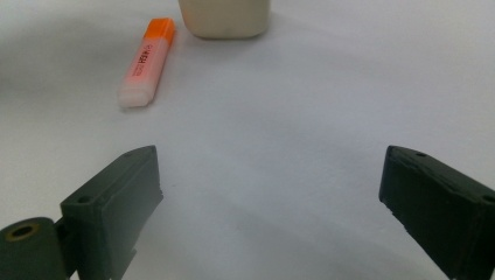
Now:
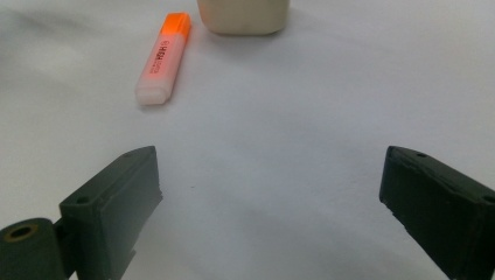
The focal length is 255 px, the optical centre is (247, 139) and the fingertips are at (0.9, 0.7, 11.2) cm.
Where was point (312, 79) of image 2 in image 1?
[294, 80]
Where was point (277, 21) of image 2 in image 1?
[259, 24]
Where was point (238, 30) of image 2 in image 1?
[221, 34]
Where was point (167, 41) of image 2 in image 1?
[150, 45]
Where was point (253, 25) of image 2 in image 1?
[236, 28]
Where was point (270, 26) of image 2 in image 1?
[252, 29]
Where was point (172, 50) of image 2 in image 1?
[155, 54]
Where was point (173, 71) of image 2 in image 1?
[156, 74]
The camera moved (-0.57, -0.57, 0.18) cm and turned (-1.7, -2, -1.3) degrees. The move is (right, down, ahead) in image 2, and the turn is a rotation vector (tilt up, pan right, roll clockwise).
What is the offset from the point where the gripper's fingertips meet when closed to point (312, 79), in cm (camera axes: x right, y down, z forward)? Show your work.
Same point in image 1: (294, 80)
Lens distortion: small
Corrected for the turn = (294, 80) rotated by (1.7, 2, 1.3) degrees = (305, 73)
Parallax in x = 305 - 312 = -7 px, too small to triangulate
Depth ≈ 19.4 cm
Right of the camera = (x - centre x) · depth / focal length = (312 - 247) · 19.4 / 255 = 4.9 cm
Down from the camera = (y - centre y) · depth / focal length = (79 - 139) · 19.4 / 255 = -4.6 cm
Offset = (right, down, depth) - fingertips = (4.9, -4.6, 19.4) - (0.9, 0.7, 11.2) = (4.0, -5.3, 8.2) cm
Between the fingers? no
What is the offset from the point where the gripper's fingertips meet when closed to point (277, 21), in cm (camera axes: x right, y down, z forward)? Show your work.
Same point in image 1: (259, 24)
Lens distortion: small
Corrected for the turn = (259, 24) rotated by (1.7, 2, 1.3) degrees = (271, 15)
Parallax in x = 271 - 277 = -6 px, too small to triangulate
Depth ≈ 21.9 cm
Right of the camera = (x - centre x) · depth / focal length = (277 - 247) · 21.9 / 255 = 2.6 cm
Down from the camera = (y - centre y) · depth / focal length = (21 - 139) · 21.9 / 255 = -10.1 cm
Offset = (right, down, depth) - fingertips = (2.6, -10.1, 21.9) - (0.9, 0.7, 11.2) = (1.7, -10.8, 10.7) cm
Between the fingers? no
